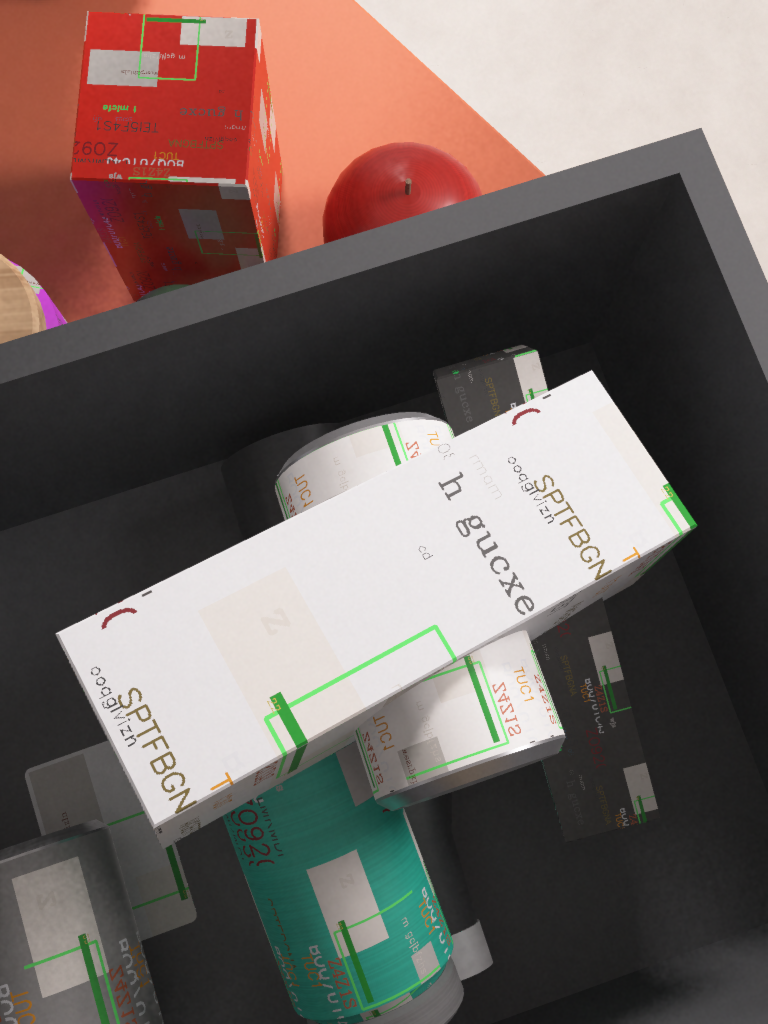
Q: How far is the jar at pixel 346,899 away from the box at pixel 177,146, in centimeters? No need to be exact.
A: 29 centimetres
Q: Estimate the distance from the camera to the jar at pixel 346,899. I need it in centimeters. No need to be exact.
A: 41 centimetres
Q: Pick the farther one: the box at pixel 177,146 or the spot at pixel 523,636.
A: the box at pixel 177,146
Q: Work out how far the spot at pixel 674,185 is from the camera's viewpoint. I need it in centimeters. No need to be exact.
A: 41 centimetres
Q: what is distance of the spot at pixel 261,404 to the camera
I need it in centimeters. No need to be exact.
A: 49 centimetres
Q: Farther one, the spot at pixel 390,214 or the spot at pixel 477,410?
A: the spot at pixel 390,214
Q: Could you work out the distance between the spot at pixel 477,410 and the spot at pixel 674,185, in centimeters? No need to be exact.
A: 10 centimetres
